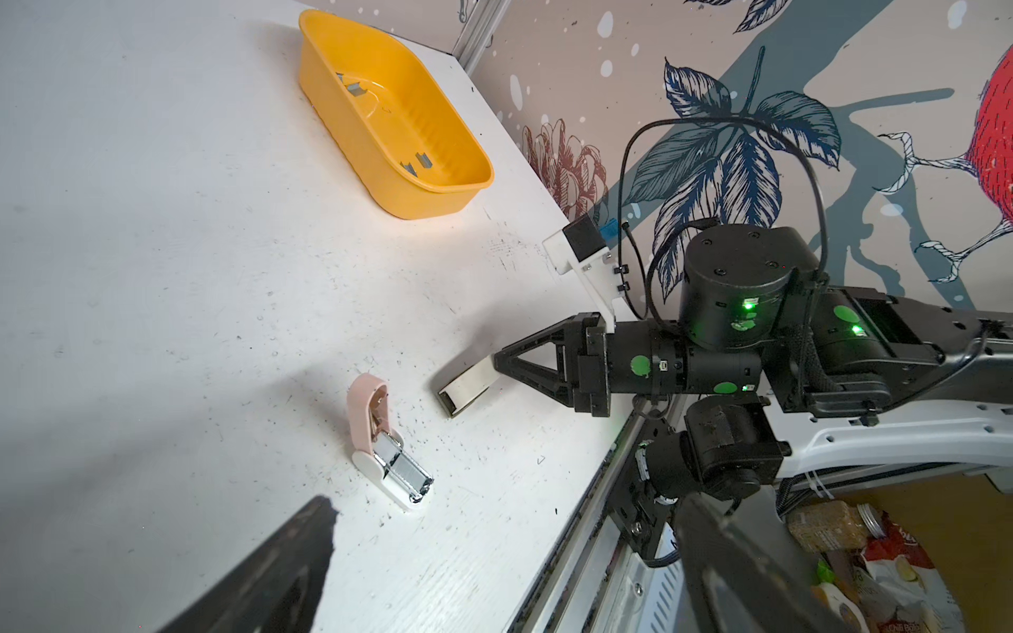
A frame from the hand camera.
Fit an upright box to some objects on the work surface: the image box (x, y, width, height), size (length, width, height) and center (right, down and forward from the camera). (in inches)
- pink and white stapler: [347, 373, 86, 137]; [3.5, 1.0, 2.7]; [-3.1, 3.3, 9.6] in

